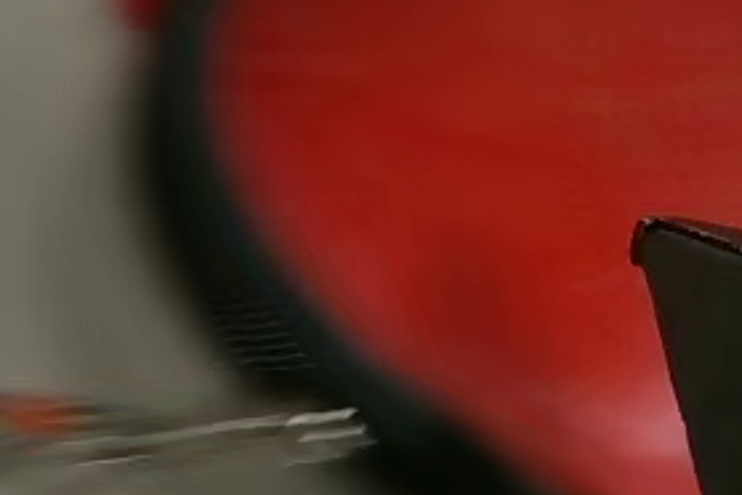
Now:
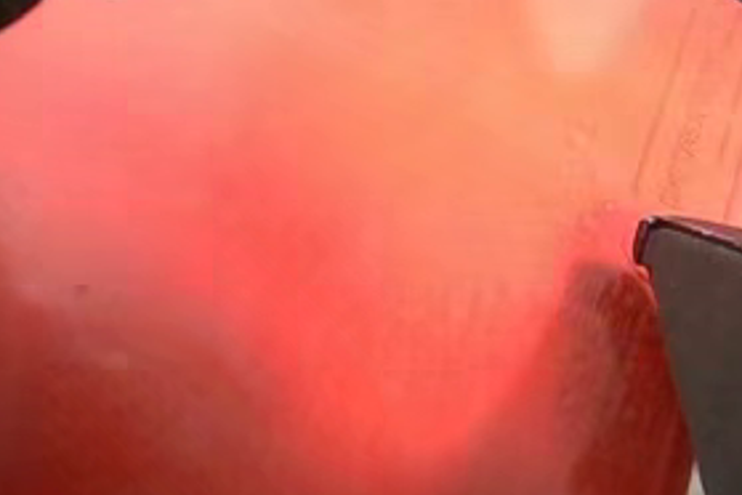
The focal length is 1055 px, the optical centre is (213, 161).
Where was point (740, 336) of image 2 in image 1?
on the gripper
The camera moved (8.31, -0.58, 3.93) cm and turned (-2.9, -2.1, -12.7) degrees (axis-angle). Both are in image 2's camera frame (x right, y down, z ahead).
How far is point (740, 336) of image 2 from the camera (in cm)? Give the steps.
Match in image 1: it moves with the camera, so can't triangulate
Depth ≈ 8.6 cm
